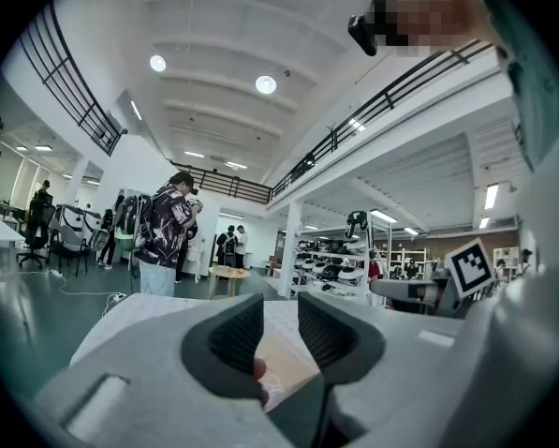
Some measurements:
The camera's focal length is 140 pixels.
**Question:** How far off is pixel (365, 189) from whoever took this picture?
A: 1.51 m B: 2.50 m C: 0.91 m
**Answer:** B

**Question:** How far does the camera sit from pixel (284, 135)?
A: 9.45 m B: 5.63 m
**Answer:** B

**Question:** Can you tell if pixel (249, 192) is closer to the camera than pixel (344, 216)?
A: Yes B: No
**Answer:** B

